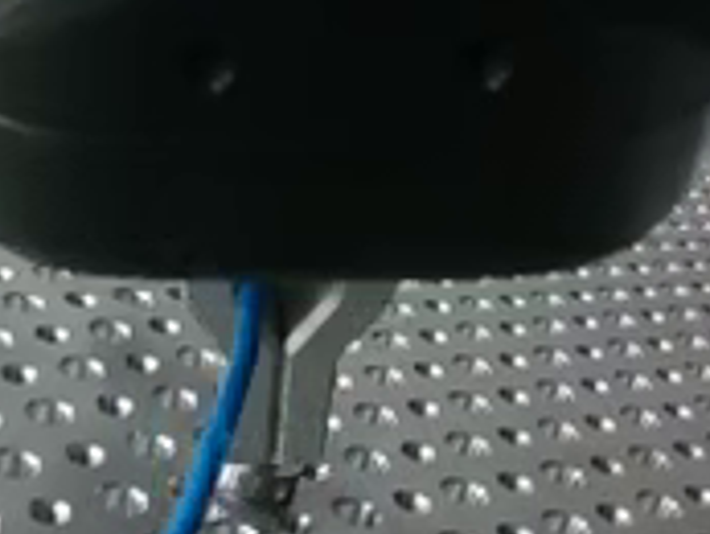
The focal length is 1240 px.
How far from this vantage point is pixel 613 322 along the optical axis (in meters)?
0.355

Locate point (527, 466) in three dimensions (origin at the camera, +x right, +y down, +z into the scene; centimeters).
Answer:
(3.6, 4.2, 26.5)

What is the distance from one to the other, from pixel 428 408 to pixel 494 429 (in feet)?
0.048

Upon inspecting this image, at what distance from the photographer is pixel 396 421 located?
26.7 centimetres

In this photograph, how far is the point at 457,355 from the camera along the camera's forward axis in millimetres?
306

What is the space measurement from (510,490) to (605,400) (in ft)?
0.184

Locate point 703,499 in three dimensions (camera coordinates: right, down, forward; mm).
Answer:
(74, 50, 277)

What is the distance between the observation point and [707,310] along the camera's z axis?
0.391 meters

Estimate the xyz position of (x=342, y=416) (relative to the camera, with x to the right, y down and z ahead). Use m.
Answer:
(-0.002, 0.031, 0.260)

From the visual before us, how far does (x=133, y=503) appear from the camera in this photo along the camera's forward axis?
0.213 m

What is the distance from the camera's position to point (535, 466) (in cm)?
26.6

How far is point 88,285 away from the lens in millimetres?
282

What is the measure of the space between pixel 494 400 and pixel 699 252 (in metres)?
0.175

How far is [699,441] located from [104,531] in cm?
15.5

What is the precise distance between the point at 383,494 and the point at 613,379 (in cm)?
10.2

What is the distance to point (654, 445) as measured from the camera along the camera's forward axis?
0.953 ft

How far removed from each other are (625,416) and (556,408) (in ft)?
0.060

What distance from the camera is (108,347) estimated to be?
0.258m
